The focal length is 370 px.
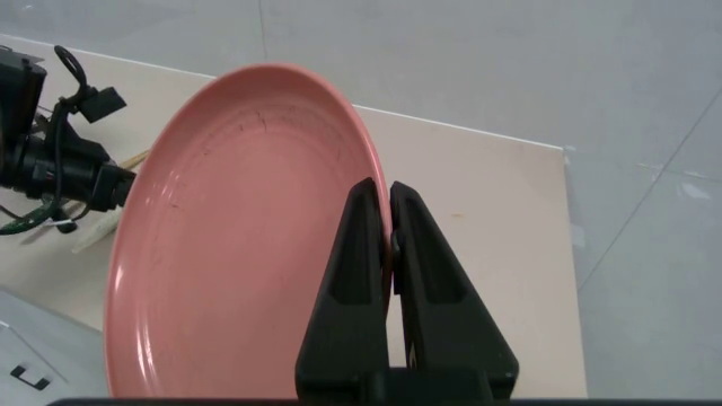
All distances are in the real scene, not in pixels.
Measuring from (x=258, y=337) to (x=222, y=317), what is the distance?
25 mm

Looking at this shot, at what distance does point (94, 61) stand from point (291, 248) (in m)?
1.09

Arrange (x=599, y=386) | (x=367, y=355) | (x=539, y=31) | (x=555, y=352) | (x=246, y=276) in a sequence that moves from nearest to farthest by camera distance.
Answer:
1. (x=367, y=355)
2. (x=246, y=276)
3. (x=555, y=352)
4. (x=539, y=31)
5. (x=599, y=386)

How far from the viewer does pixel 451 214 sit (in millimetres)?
524

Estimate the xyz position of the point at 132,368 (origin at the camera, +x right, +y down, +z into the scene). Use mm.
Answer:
(-107, 78, 174)

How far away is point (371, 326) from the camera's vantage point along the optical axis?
7.1 centimetres

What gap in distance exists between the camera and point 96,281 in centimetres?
40.7

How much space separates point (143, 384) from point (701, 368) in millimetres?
1240

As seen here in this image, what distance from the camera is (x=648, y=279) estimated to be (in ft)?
2.60

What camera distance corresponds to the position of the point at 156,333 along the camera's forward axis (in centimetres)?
18.0

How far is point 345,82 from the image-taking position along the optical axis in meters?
0.77

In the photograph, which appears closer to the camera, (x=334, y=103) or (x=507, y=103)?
(x=334, y=103)

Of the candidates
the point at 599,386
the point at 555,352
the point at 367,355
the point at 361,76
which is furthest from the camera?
the point at 599,386

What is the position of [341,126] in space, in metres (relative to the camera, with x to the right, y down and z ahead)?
(-0.006, -0.028, 0.135)

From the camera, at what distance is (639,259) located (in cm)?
77.2

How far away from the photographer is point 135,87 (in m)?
0.82

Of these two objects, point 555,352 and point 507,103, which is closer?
point 555,352

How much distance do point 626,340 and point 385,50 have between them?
0.93 m

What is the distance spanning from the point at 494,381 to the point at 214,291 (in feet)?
0.47

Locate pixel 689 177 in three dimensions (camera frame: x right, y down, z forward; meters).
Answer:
(0.578, -0.047, 0.630)

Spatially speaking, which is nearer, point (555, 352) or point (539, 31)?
point (555, 352)

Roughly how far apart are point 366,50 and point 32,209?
59.0 centimetres

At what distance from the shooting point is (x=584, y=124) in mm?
641
